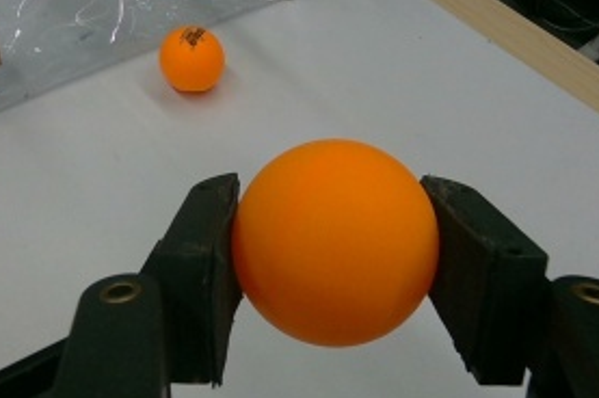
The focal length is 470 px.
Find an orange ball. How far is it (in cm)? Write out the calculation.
Pixel: (191, 55)
Endpoints: (191, 27), (191, 91)
Span in pixels = 91 - 27 = 64 px
Actual span ≈ 3.8 cm
Depth = focal length · actual span / span in pixels = 470 · 3.8 / 64 = 27.9 cm
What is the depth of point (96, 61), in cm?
30.9
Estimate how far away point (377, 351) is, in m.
0.225
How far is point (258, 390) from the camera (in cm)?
20.8
